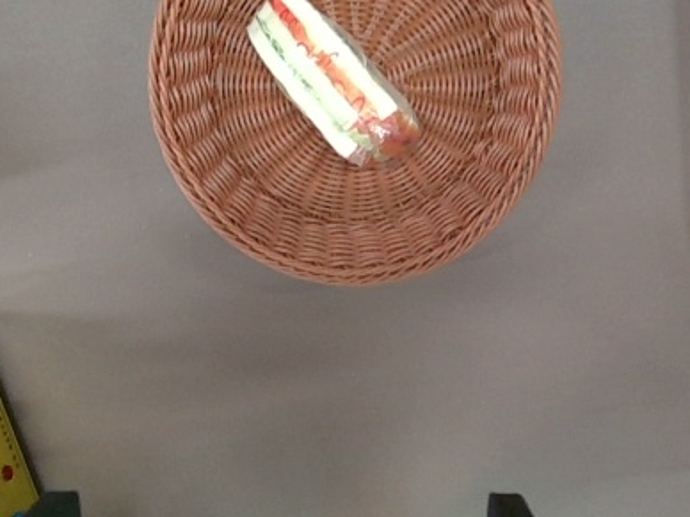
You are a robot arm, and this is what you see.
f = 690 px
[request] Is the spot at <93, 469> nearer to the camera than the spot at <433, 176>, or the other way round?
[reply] The spot at <433, 176>.
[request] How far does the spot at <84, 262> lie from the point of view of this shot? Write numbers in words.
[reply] Fifty-nine centimetres.
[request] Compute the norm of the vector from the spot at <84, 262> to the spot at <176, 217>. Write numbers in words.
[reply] Nine centimetres.
